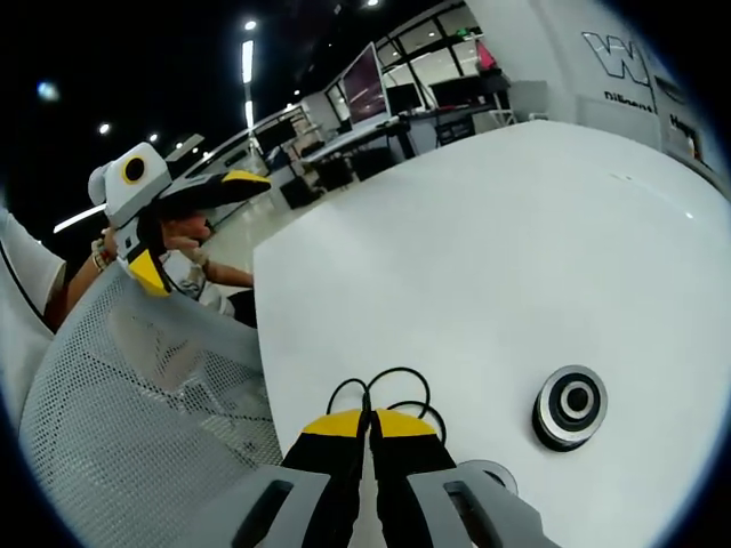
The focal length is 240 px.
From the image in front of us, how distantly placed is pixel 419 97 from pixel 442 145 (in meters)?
0.971

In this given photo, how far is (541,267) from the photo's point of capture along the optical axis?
162mm

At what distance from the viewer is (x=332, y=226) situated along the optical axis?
0.377 metres

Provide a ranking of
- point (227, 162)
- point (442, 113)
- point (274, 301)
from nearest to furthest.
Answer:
point (274, 301) < point (442, 113) < point (227, 162)

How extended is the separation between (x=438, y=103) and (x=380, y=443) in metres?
3.801

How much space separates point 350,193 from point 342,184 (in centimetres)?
303.4

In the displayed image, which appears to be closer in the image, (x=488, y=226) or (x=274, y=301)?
(x=488, y=226)

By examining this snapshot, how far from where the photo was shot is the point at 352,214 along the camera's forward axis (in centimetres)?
38.7

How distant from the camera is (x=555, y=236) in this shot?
0.177m

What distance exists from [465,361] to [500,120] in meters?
2.469

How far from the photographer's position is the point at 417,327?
0.173 m

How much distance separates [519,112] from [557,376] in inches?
97.03

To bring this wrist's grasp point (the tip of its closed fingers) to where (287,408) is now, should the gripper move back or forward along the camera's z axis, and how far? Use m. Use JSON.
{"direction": "forward", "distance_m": 0.034}

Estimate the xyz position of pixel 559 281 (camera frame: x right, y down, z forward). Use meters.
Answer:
(0.148, -0.007, 0.145)

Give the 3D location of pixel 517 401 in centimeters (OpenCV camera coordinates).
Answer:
(8.3, 6.1, 10.5)

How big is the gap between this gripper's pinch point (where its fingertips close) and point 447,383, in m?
0.045

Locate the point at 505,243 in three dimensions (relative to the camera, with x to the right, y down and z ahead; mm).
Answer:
(129, -45, 199)

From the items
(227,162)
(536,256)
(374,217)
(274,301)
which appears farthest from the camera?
(227,162)

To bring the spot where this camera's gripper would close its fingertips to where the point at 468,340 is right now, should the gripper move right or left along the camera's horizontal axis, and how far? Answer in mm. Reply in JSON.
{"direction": "right", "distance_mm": 62}

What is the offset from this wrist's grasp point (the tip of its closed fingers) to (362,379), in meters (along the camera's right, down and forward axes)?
(-0.008, -0.001, 0.032)

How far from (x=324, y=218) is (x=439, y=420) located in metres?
0.386

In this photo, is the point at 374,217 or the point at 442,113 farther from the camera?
the point at 442,113

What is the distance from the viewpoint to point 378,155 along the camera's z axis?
7.532ft

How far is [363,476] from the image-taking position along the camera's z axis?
107 mm

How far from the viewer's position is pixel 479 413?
111 millimetres

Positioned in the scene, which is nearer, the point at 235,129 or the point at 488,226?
the point at 488,226

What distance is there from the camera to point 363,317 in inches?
7.92
